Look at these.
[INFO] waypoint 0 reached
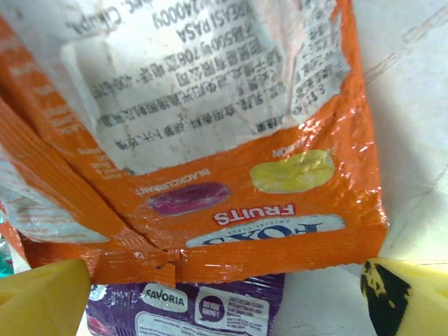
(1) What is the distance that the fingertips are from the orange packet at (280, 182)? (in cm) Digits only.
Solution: 4.4
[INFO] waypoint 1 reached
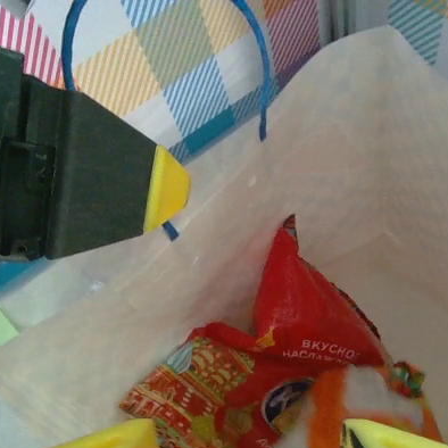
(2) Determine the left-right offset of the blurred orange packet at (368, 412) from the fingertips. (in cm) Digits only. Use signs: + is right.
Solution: +9.0
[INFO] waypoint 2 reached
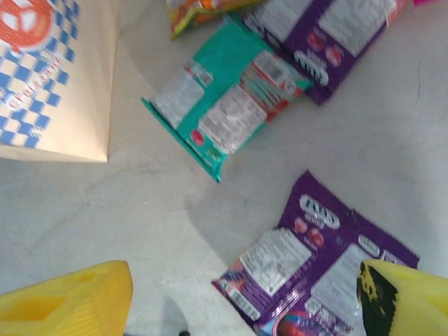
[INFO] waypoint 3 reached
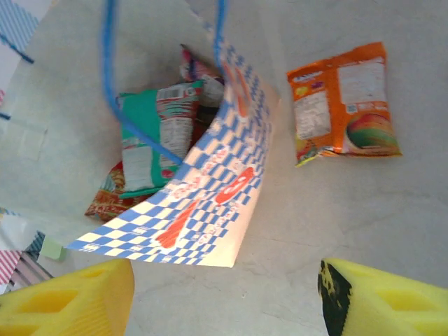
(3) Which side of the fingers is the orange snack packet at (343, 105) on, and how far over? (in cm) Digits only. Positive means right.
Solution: +15.6
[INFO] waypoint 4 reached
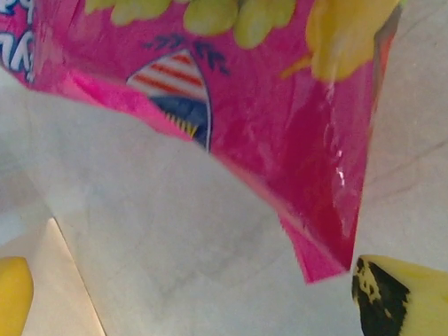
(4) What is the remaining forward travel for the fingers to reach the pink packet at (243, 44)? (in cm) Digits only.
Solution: 1.6
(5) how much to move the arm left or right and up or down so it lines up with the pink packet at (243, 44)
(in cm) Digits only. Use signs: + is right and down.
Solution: (+1.2, -5.7)
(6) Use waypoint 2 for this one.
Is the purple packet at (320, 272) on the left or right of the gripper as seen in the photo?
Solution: right
